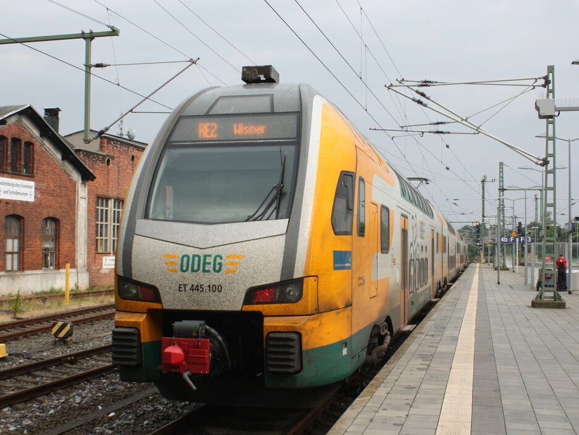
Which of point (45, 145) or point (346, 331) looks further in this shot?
point (45, 145)

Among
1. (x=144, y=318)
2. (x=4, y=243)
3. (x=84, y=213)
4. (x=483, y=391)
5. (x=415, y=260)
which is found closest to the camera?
(x=144, y=318)

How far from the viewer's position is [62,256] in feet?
84.5

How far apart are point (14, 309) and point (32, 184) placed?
878cm

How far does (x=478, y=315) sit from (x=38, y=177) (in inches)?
663

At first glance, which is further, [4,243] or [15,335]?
[4,243]

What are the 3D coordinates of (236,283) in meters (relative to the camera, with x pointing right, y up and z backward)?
(-0.46, -0.57, -5.65)

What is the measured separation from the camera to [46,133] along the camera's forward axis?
2474 centimetres

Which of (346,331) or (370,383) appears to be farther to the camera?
(370,383)

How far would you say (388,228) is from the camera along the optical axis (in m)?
8.86

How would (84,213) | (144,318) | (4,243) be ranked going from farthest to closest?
1. (84,213)
2. (4,243)
3. (144,318)

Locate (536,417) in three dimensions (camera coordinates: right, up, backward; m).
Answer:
(2.29, -1.85, -5.99)

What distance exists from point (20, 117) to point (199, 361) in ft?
68.1

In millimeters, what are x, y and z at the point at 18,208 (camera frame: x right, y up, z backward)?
(-9755, 311, -23274)

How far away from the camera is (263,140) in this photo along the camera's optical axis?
638 cm

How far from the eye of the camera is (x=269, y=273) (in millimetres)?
5609

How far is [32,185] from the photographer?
24032mm

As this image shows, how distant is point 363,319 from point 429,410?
3.89 ft

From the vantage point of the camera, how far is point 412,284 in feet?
38.6

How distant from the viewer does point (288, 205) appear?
5903 millimetres

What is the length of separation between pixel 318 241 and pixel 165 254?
1.39 meters

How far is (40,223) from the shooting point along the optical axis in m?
24.5

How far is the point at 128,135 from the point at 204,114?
31072 millimetres
